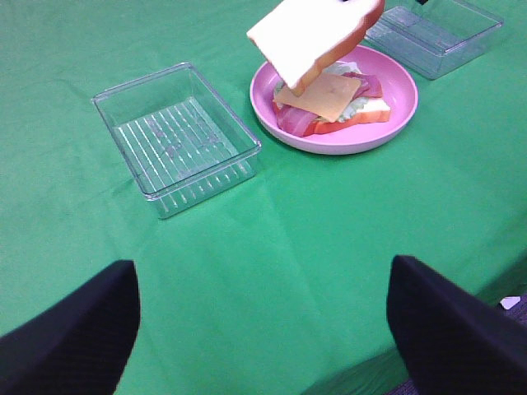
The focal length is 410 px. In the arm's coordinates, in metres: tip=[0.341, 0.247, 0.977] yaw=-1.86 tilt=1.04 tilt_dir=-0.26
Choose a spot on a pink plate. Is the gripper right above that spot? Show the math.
Pink plate: pixel (356, 139)
Going straight down, the gripper lands: below the picture
Gap right in the picture ≈ 0.111 m
Gap up in the picture ≈ 0.297 m
Picture right, in the arm's axes = (cos(yaw), sin(yaw)) = (cos(-1.86), sin(-1.86)) = (-0.285, -0.958)
Picture up, in the arm's axes = (-sin(yaw), cos(yaw)) = (0.958, -0.285)
Move = gap right * picture right + gap up * picture up = 0.111 * (-0.285, -0.958) + 0.297 * (0.958, -0.285) = (0.253, -0.191) m
Target = tip + move = (0.341, 0.247) + (0.253, -0.191) = (0.594, 0.056) m
Distance to move = sqrt(0.253^2 + (-0.191)^2) = 0.317 m
Lined up (within 0.02 m)? 0.317 >= 0.02, so no
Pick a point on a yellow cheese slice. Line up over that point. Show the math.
Yellow cheese slice: pixel (326, 98)
Going straight down, the gripper lands: below the picture
Gap right in the picture ≈ 0.077 m
Gap up in the picture ≈ 0.344 m
Picture right, in the arm's axes = (cos(yaw), sin(yaw)) = (cos(-1.86), sin(-1.86)) = (-0.285, -0.958)
Picture up, in the arm's axes = (-sin(yaw), cos(yaw)) = (0.958, -0.285)
Move = gap right * picture right + gap up * picture up = 0.077 * (-0.285, -0.958) + 0.344 * (0.958, -0.285) = (0.308, -0.172) m
Target = tip + move = (0.341, 0.247) + (0.308, -0.172) = (0.649, 0.075) m
Distance to move = sqrt(0.308^2 + (-0.172)^2) = 0.353 m
Lined up to begin with (within 0.02 m)? 0.353 >= 0.02, so no
